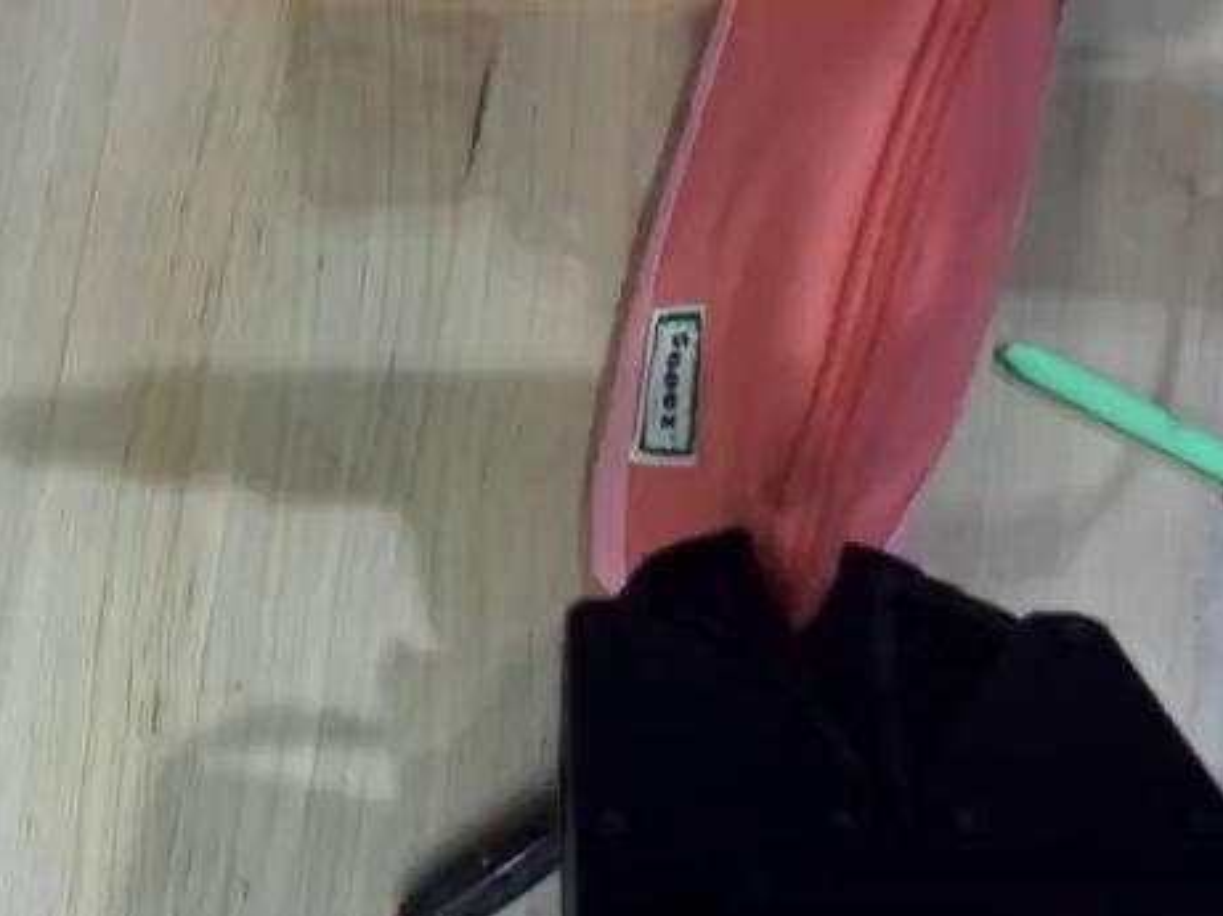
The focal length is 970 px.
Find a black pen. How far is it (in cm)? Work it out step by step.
Pixel: (481, 880)
Edges: (465, 849), (502, 907)
Apparent size = √((502 - 465)² + (907 - 849)²) = 69 px
Physical size ≈ 1.7 cm
Depth = focal length · physical size / apparent size = 970 · 1.7 / 69 = 23.9 cm
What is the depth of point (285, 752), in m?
0.25
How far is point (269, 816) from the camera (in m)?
0.24
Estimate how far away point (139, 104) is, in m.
0.25
